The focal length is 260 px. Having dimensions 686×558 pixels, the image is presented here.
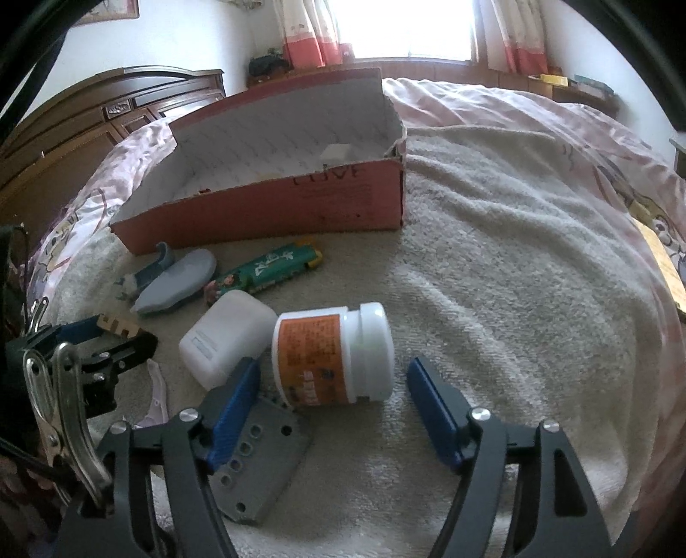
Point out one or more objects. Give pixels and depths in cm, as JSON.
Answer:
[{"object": "toppled white bottle", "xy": [335, 354], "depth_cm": 8.8}]

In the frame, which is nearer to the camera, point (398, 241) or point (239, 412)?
point (239, 412)

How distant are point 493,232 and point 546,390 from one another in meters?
0.108

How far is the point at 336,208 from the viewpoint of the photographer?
0.522ft

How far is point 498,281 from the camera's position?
130 millimetres

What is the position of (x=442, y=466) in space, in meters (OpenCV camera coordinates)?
(0.046, 0.072, 0.085)

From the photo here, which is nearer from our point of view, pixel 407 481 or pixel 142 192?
pixel 407 481

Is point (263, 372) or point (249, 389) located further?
point (263, 372)

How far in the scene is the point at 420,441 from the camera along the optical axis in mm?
94

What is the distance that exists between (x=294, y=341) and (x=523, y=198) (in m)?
0.211

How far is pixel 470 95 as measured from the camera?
12.64 inches

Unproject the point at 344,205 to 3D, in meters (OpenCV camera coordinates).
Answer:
(0.008, -0.055, 0.157)

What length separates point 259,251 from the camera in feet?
0.590

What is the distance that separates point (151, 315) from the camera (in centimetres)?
16.6

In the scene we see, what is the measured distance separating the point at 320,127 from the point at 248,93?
0.311 ft

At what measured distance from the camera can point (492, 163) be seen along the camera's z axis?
0.684 feet

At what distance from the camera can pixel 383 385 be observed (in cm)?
8.9

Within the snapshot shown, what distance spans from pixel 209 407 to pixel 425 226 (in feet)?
0.528
